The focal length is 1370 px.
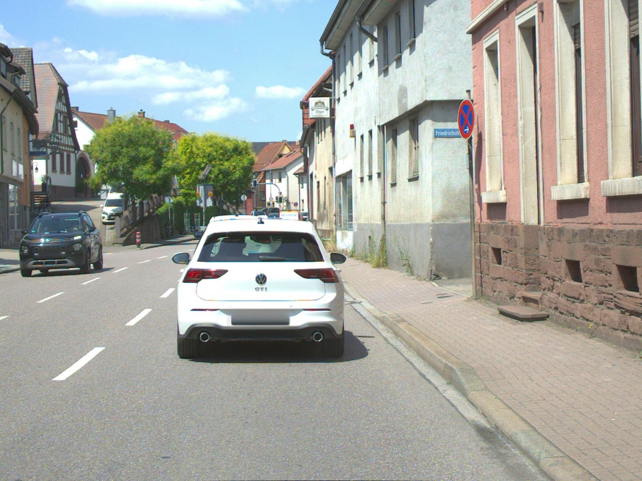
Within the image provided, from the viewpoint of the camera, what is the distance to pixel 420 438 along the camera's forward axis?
9.44 m

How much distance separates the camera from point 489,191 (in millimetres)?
20477

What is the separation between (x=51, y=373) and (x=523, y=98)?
7.68 metres

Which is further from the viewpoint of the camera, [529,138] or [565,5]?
[529,138]

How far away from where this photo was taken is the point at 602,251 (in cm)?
1392

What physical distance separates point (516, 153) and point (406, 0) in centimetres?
1093

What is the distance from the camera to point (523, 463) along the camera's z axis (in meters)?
8.43

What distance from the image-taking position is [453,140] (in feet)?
83.5

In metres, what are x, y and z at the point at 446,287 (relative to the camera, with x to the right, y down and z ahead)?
(2.22, 0.83, 24.32)

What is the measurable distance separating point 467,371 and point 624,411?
2.46 meters

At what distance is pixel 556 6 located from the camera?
15707mm

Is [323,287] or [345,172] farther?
[345,172]

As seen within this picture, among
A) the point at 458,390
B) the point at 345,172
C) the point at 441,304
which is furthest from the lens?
the point at 345,172

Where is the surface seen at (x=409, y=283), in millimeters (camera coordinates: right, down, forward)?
(1658, 801, 25758)

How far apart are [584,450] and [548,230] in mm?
8960

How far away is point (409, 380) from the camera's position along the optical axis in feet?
41.2

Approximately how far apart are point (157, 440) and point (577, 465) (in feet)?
9.39

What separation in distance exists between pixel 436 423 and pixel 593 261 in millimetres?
4746

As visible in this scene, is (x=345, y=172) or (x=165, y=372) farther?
(x=345, y=172)

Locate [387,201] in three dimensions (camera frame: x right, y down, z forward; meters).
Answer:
(1.70, -0.99, 35.44)

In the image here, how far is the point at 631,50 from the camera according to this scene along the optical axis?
13.1 meters

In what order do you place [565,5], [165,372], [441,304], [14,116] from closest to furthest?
[165,372]
[565,5]
[441,304]
[14,116]

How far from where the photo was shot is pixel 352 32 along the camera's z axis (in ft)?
142
